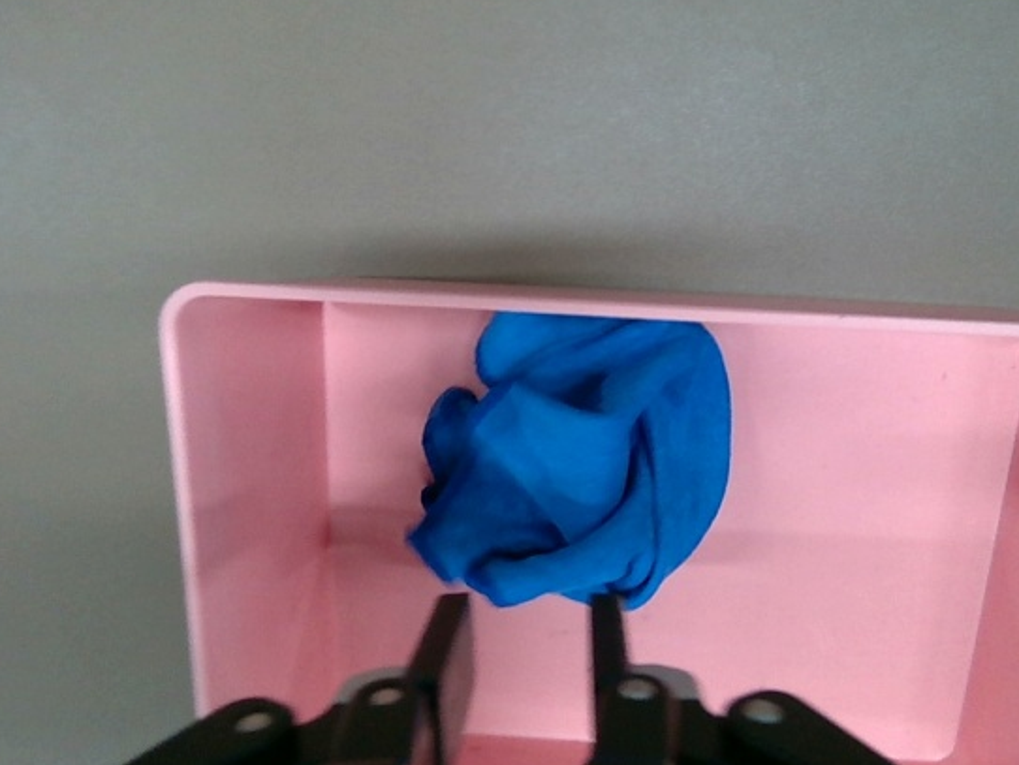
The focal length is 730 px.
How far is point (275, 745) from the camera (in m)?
0.106
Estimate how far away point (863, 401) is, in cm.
31.5
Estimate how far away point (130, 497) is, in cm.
33.8
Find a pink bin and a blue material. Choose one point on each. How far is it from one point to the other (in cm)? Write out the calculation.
Pink bin: at (933, 559), depth ≈ 33.1 cm
Blue material: at (578, 487), depth ≈ 28.5 cm
Difference across the image ≈ 16.8 cm
Depth difference = 33.1 - 28.5 = 4.6 cm
Distance = √(difference across the image² + depth difference²) = √(16.8² + 4.6²) = 17.4 cm
